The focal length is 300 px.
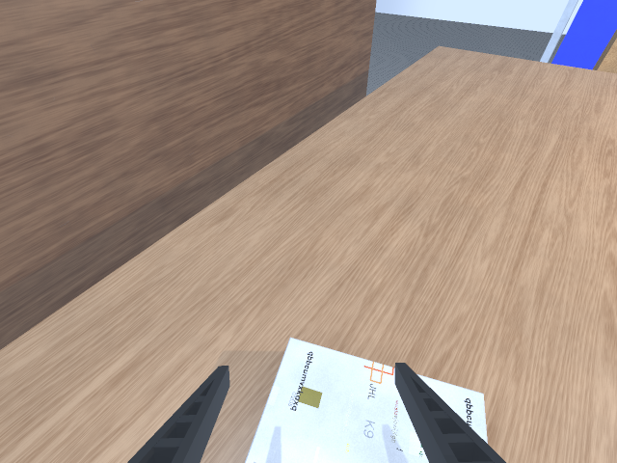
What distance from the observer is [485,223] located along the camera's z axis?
0.354 metres

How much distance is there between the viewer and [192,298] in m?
0.294

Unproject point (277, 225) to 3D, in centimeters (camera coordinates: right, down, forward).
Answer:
(-3.8, -0.7, 36.1)

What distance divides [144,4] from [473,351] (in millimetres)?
579

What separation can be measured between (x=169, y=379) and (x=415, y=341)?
0.676 ft

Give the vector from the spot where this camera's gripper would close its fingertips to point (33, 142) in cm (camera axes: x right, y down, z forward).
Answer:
(-35.3, -16.7, 27.3)

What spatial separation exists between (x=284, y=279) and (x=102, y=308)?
0.176 metres

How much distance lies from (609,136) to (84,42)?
0.777 metres

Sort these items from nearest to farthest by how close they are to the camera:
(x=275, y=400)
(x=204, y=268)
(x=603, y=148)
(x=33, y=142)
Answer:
(x=275, y=400) < (x=204, y=268) < (x=33, y=142) < (x=603, y=148)

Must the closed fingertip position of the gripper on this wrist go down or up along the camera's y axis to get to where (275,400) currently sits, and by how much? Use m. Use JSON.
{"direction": "down", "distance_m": 0.061}

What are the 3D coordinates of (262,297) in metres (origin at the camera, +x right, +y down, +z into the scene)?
(-0.044, 0.064, 0.292)

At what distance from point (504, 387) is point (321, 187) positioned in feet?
0.935

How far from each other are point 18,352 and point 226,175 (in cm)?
48.4

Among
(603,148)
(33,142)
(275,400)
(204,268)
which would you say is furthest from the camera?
(603,148)

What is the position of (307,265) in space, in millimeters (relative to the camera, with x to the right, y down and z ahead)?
(-2, 36, 318)

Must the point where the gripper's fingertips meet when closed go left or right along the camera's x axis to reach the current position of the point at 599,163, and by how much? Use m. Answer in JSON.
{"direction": "right", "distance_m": 0.414}

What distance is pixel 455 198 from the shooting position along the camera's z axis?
387 millimetres

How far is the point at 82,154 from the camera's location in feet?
1.429

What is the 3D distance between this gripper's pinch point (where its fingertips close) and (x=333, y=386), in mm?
113

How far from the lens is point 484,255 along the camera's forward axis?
321 millimetres

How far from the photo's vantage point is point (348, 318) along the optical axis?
27.5 cm

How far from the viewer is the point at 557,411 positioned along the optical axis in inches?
8.65

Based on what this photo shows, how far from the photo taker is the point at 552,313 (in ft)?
0.895

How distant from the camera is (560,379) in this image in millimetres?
235

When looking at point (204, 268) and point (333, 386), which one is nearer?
point (333, 386)

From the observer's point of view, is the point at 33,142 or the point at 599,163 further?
the point at 599,163

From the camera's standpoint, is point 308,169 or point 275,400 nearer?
point 275,400
